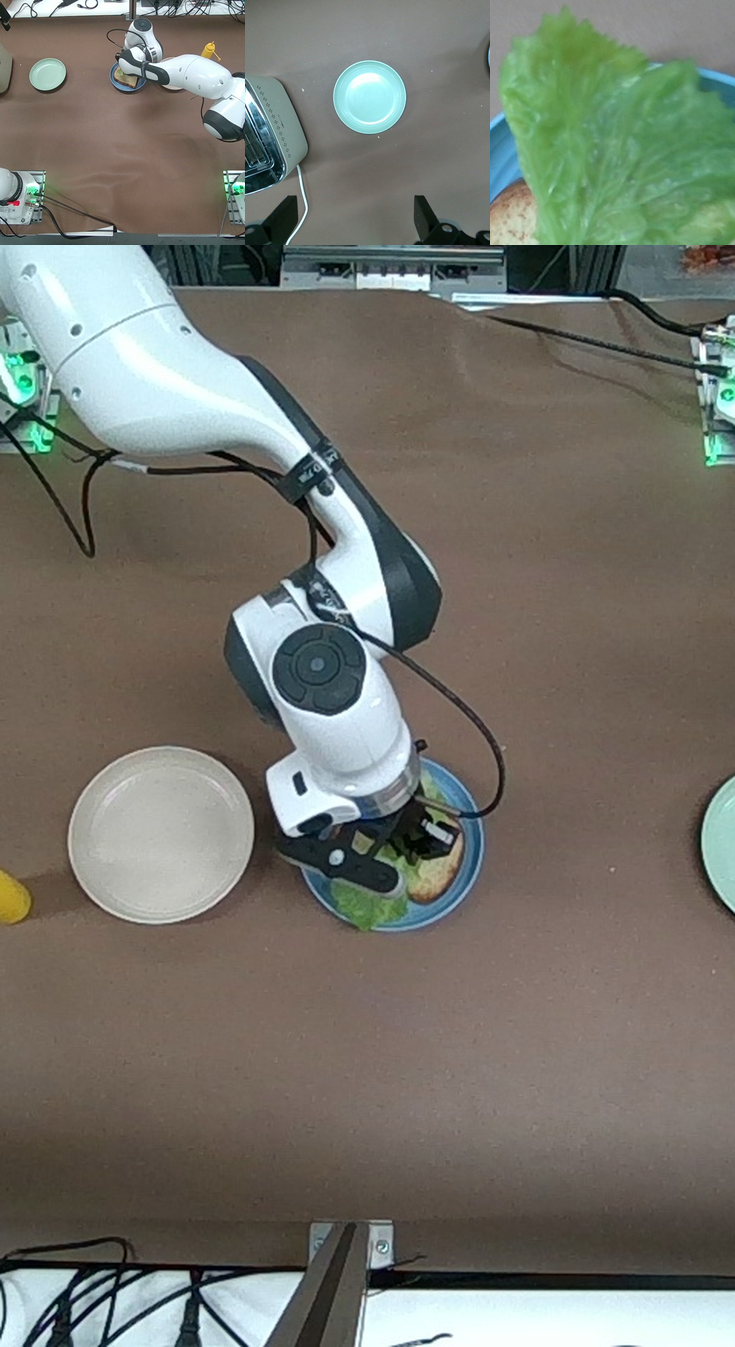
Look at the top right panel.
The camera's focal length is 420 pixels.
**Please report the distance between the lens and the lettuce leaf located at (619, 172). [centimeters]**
The range from the camera to the lettuce leaf located at (619, 172) is 13.6 cm.

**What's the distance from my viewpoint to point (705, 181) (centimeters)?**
Looking through the camera, point (705, 181) is about 14.2 cm away.

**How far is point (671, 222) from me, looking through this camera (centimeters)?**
Relative to the camera, point (671, 222) sits at a depth of 14.2 cm.

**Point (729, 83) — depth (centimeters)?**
The distance between the lens and point (729, 83) is 16.7 cm.

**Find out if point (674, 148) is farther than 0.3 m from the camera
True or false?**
false

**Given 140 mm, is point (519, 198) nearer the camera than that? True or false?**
false

